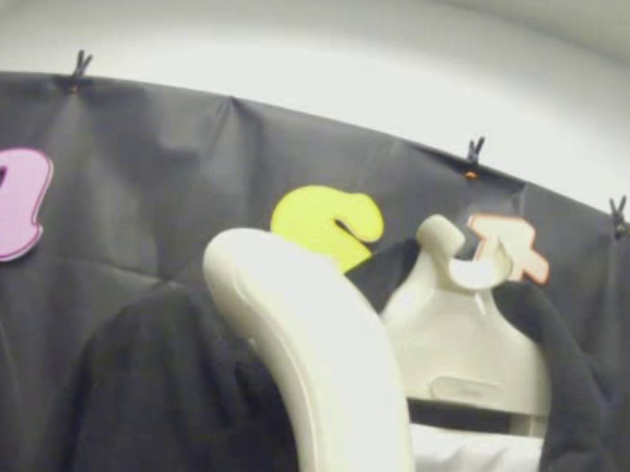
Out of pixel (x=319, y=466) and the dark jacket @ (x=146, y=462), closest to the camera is pixel (x=319, y=466).
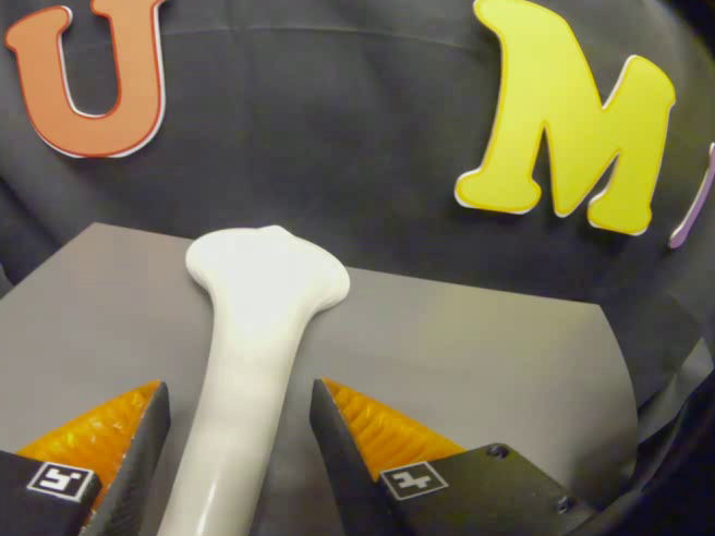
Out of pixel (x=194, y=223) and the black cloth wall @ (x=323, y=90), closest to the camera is the black cloth wall @ (x=323, y=90).
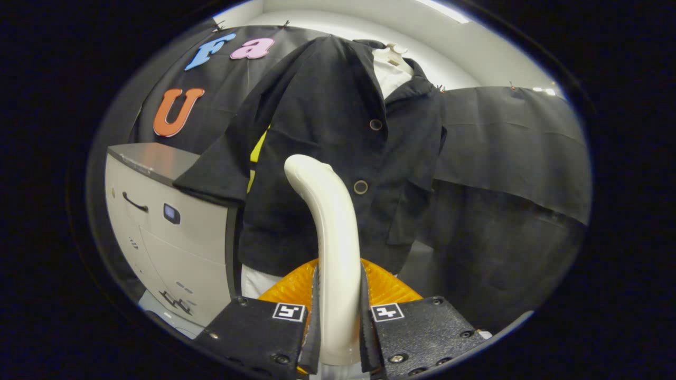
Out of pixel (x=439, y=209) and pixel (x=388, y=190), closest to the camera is pixel (x=388, y=190).
